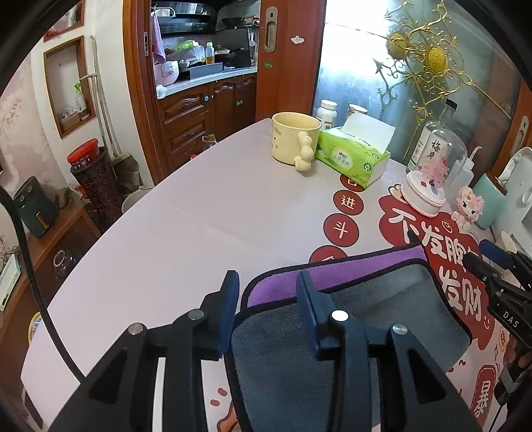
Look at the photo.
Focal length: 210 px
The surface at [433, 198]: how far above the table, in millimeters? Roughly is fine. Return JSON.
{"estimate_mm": 42}
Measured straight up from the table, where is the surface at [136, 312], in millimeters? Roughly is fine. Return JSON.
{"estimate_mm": 0}
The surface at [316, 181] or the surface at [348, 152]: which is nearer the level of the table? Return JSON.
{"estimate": "surface at [316, 181]"}
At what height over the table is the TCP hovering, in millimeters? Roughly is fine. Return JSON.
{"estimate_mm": 92}
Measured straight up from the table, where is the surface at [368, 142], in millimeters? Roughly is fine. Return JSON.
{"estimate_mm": 73}
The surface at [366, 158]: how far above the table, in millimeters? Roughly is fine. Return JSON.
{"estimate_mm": 59}
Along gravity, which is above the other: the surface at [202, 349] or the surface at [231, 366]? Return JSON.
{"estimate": "surface at [202, 349]"}
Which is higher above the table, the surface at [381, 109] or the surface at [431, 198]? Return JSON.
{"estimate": "surface at [381, 109]"}
